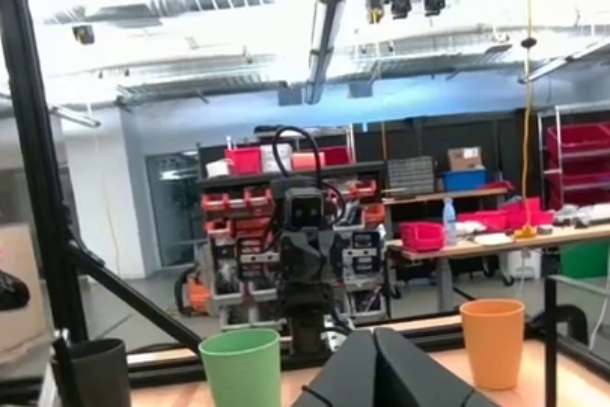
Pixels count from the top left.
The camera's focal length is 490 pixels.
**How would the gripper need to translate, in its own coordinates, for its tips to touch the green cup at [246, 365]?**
3.5 inches to the left, 8.3 inches down, 12.8 inches forward.

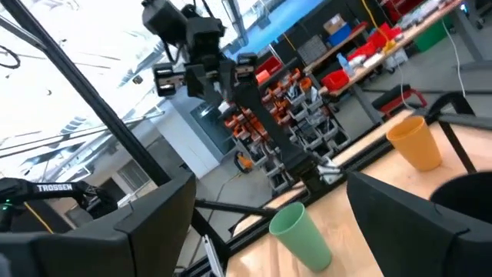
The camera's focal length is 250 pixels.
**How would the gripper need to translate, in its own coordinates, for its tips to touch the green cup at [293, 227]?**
3.0 inches to the right, 10.2 inches down, 11.0 inches forward.

